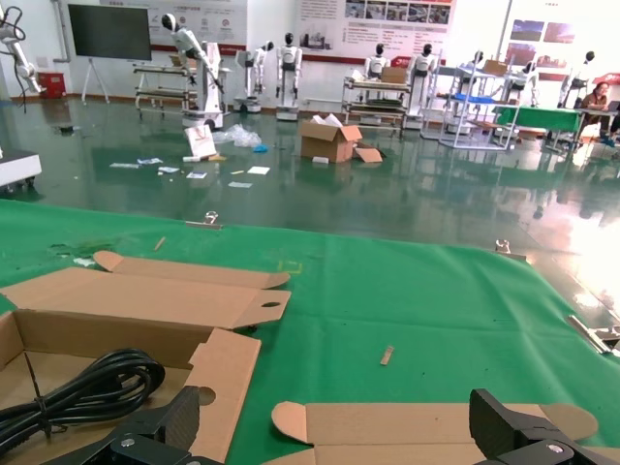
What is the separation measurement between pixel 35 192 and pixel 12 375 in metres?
2.968

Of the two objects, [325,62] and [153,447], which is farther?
[325,62]

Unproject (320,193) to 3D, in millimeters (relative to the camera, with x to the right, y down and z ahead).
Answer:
(69, -355, 3230)

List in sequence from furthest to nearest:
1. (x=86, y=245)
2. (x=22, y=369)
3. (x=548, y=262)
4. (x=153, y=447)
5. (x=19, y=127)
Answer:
1. (x=19, y=127)
2. (x=548, y=262)
3. (x=86, y=245)
4. (x=22, y=369)
5. (x=153, y=447)

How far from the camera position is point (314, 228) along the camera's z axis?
8.567 ft

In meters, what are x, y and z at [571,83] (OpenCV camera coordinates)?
(3.383, -1.977, 4.901)

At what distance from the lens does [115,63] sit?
5.514 m

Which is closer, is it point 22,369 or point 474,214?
point 22,369

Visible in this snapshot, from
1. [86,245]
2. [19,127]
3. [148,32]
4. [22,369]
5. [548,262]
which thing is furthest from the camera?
[148,32]

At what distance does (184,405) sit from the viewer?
133 millimetres

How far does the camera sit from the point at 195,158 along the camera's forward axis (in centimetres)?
373.1

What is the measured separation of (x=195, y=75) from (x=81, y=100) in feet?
7.769

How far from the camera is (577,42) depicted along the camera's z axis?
490.6cm

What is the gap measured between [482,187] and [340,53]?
3.110 meters

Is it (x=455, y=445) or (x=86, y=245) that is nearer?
(x=455, y=445)

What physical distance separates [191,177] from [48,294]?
9.877 feet

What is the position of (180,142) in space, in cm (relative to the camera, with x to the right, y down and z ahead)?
(-149.6, -105.0, 431.0)

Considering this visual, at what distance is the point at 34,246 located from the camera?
0.623 metres

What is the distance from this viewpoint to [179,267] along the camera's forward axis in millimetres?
600

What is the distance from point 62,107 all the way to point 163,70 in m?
1.590

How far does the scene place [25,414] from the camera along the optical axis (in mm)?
307

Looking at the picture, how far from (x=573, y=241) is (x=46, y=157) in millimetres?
4421

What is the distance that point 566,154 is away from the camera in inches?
195.67
